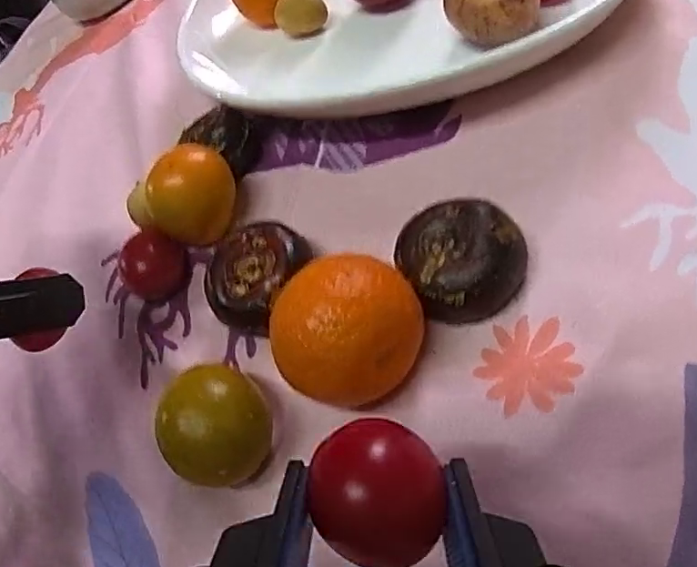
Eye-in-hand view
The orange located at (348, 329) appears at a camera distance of 155 millimeters.
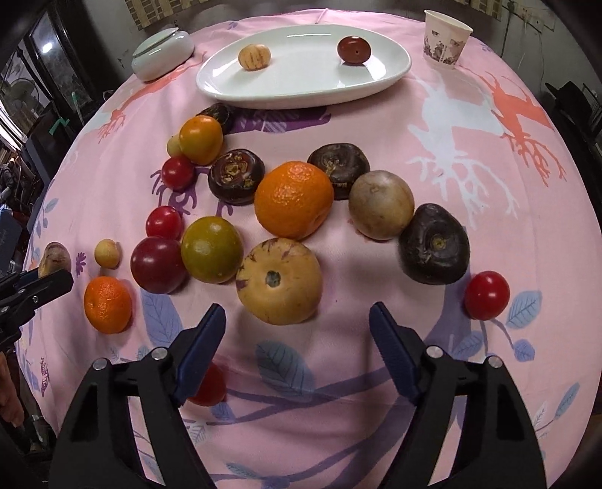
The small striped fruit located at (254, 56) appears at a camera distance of 213 millimeters.
